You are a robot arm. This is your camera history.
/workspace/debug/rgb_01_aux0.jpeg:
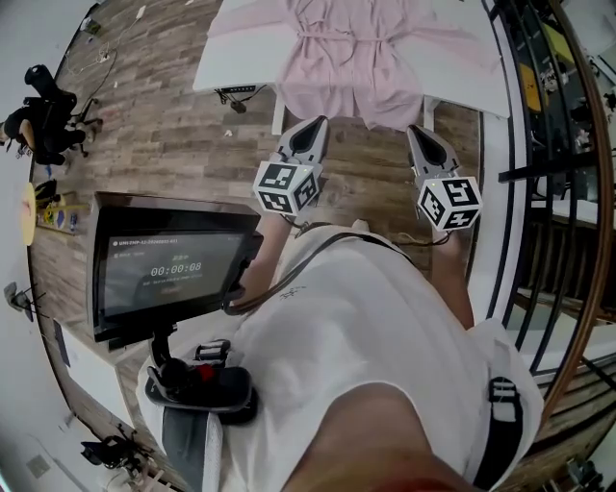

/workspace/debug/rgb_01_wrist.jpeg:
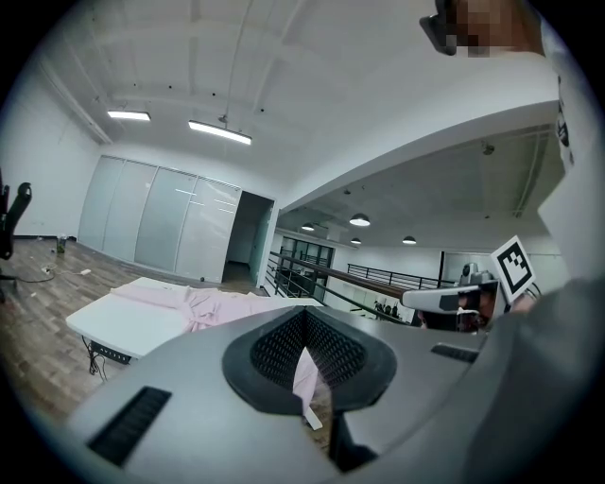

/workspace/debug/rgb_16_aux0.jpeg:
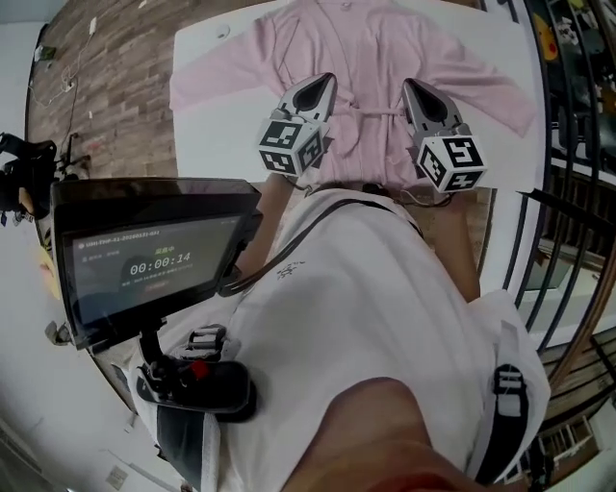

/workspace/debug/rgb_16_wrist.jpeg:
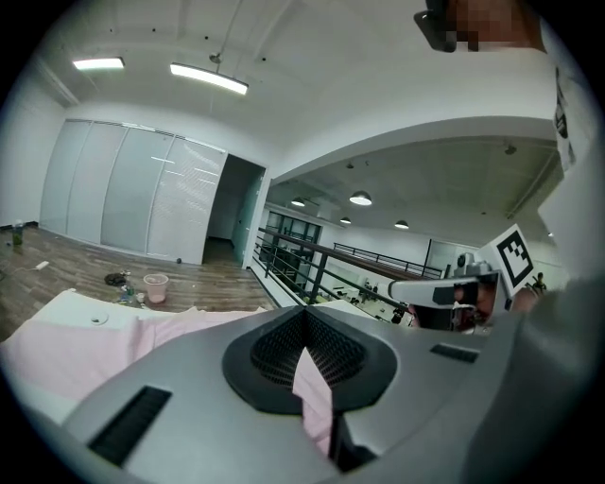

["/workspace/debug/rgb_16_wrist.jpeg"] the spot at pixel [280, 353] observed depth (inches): 3.1
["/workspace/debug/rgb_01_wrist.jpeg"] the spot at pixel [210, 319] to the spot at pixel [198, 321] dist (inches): 2.3
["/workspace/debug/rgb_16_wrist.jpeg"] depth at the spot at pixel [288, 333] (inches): 3.4
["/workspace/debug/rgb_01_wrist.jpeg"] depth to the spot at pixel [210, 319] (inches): 20.9
